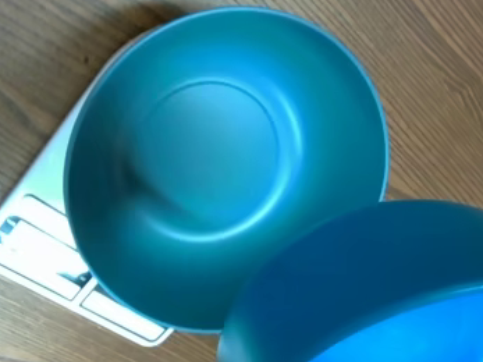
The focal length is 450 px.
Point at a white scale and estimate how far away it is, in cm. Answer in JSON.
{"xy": [24, 244], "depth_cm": 29.1}
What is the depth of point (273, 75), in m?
0.259
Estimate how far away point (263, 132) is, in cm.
28.5
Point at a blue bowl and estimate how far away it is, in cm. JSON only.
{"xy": [228, 145], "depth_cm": 28.2}
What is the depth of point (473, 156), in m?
0.394
